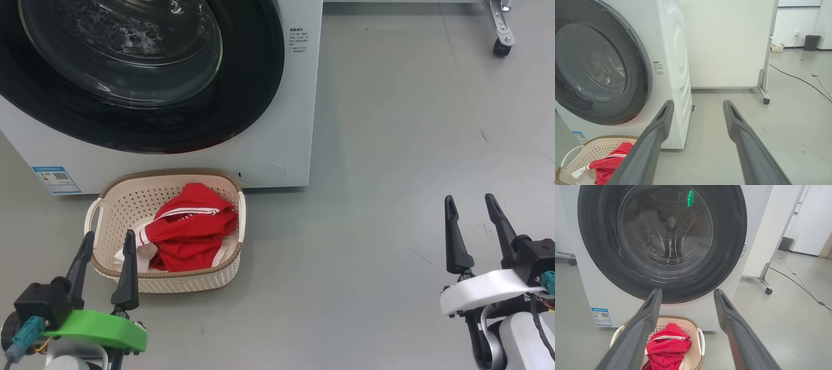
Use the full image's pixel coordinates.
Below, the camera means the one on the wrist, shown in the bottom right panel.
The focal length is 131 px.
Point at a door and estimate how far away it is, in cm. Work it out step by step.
Pixel: (596, 243)
Endpoints: (583, 240), (744, 240)
Size in the image = 744 - 583 = 161 px
Physical size ≈ 47.2 cm
Distance = focal length · physical size / size in the image = 131 · 47.2 / 161 = 38.4 cm
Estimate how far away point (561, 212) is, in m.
0.789
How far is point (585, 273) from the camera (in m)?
0.439
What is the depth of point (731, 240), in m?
0.391
